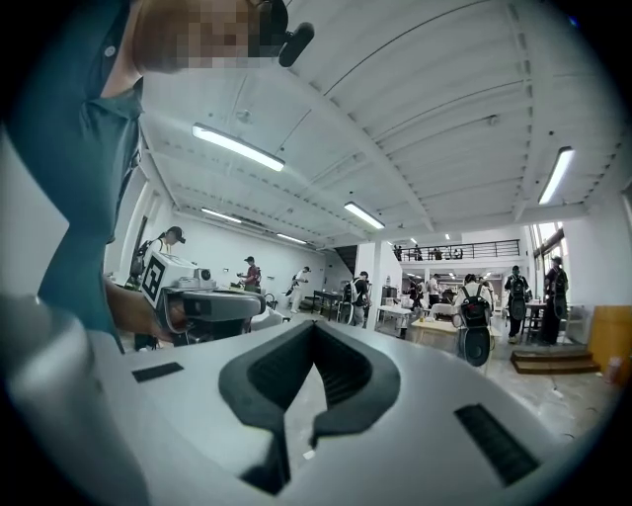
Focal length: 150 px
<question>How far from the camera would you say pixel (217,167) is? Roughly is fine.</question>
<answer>210cm</answer>
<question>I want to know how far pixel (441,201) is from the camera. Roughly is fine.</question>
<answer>213cm</answer>
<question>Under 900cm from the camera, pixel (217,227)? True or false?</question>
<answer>true</answer>
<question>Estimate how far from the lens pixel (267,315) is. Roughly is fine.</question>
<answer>172cm</answer>
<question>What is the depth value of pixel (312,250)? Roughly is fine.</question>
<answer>586cm</answer>
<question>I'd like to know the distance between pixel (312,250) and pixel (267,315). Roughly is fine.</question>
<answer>424cm</answer>
